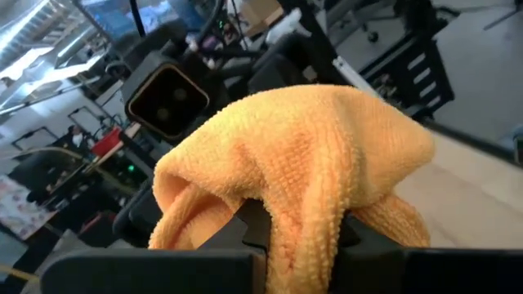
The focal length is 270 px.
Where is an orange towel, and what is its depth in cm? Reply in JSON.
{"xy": [309, 148], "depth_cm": 8.3}
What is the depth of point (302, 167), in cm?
8.1
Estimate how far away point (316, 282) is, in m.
0.065
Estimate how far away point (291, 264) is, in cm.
6.7
